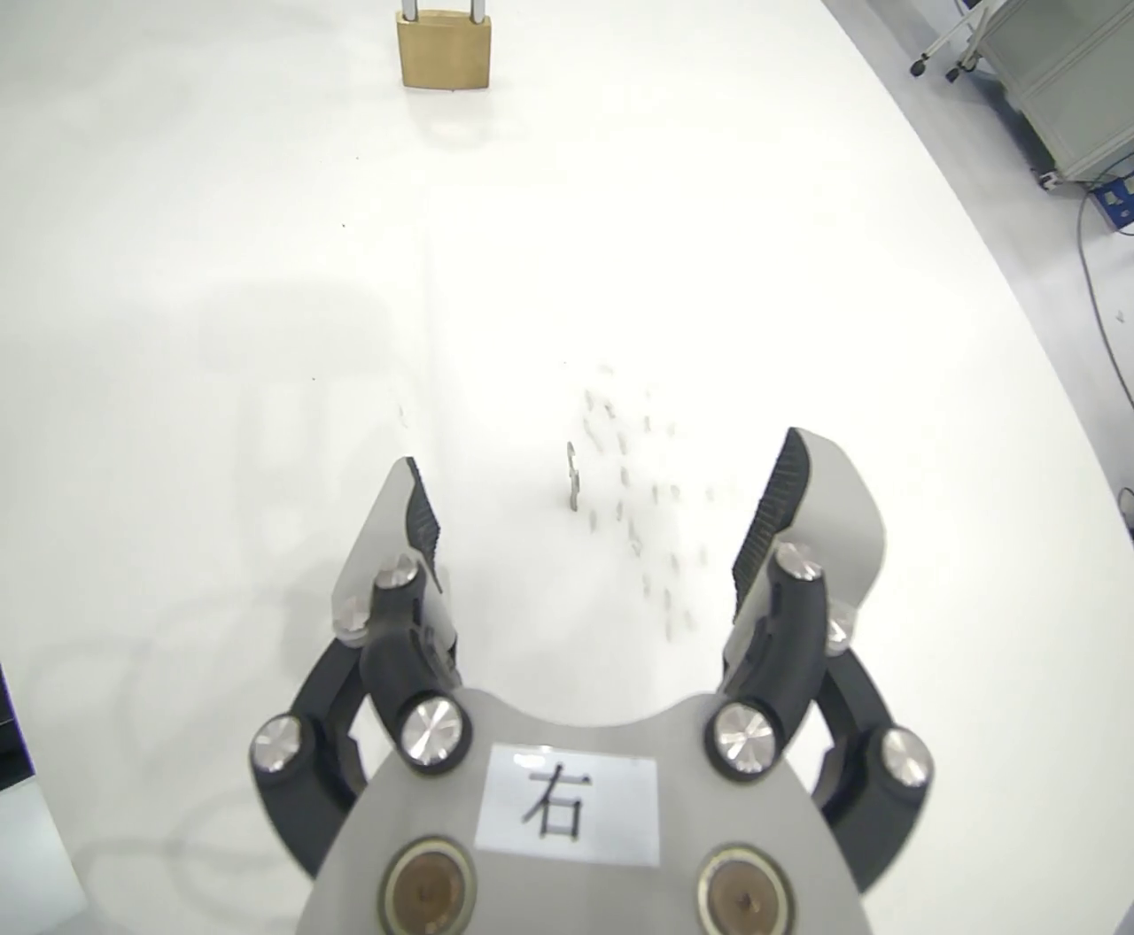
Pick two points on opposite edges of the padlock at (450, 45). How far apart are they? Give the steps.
True span: about 4.5 cm
Edge pixels: (398, 45), (491, 45)
Apparent span = 491 - 398 = 93 px
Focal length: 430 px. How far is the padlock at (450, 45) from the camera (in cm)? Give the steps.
Depth = focal length * true span / apparent span = 430 * 4.5 / 93 = 20.8 cm
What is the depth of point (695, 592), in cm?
17.8
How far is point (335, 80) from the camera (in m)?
0.20
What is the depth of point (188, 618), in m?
0.14
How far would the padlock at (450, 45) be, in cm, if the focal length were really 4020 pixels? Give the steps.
Depth = focal length * true span / apparent span = 4020 * 4.5 / 93 = 194.5 cm
